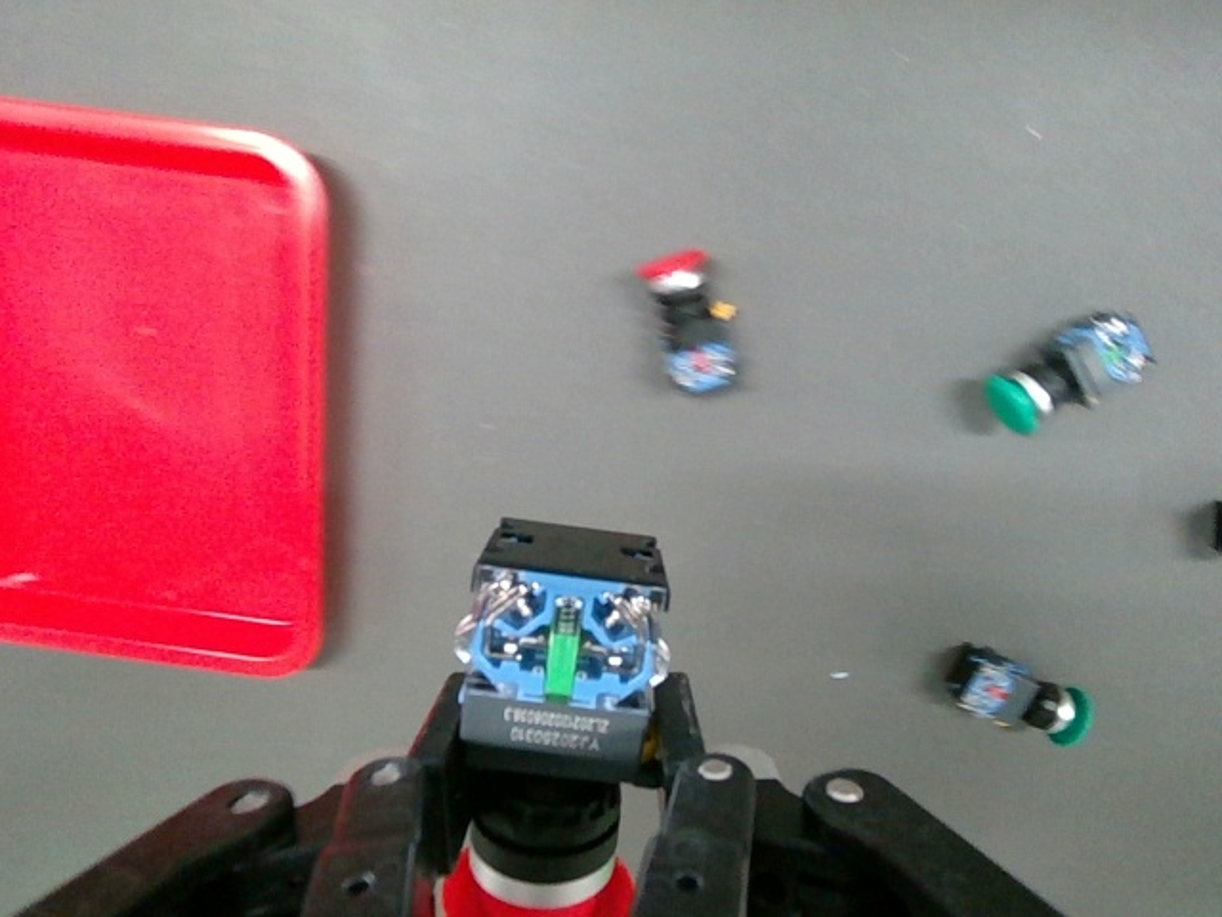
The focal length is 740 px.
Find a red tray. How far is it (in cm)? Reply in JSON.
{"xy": [153, 365], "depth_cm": 45.4}
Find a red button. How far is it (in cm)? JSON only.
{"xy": [566, 652], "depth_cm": 13.1}
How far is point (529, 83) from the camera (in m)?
0.402
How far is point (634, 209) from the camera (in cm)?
41.6
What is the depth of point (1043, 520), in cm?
44.8
